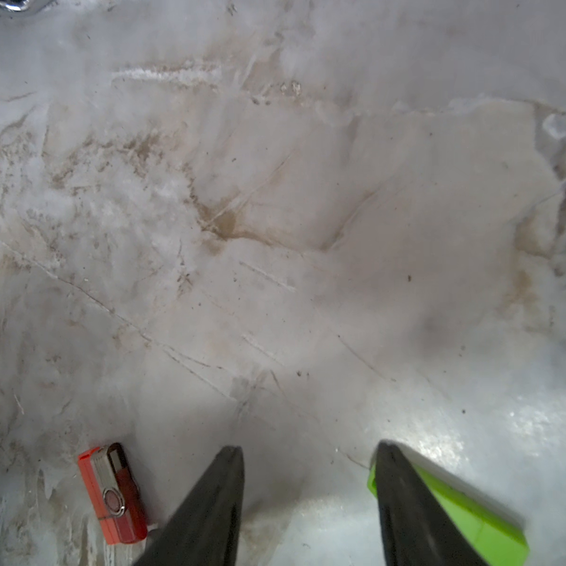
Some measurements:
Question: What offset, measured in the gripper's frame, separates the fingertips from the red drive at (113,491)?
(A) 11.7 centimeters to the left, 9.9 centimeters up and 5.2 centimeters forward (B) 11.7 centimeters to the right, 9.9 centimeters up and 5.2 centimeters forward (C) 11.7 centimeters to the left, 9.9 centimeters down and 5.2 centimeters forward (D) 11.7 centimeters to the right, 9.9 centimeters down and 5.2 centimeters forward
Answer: (C) 11.7 centimeters to the left, 9.9 centimeters down and 5.2 centimeters forward

